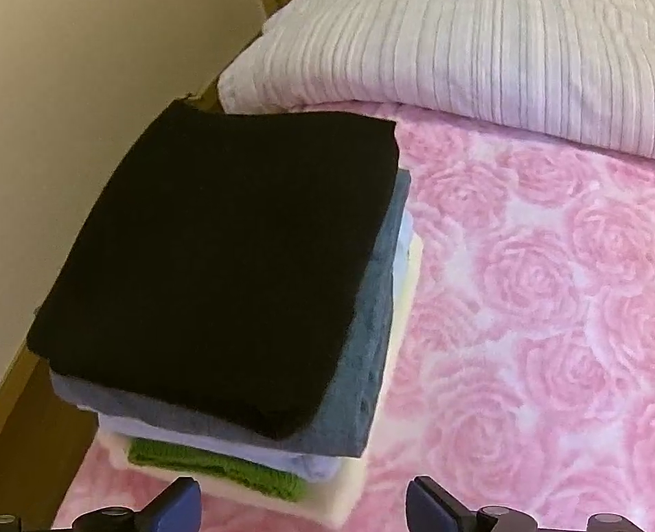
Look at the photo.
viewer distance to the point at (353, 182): 0.375 m.
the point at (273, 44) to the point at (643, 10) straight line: 0.623 m.
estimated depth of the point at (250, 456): 0.331 m.
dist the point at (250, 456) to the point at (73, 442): 1.067 m.
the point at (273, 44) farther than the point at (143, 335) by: 0.480 m.
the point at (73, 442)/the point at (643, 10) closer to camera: The point at (643, 10).
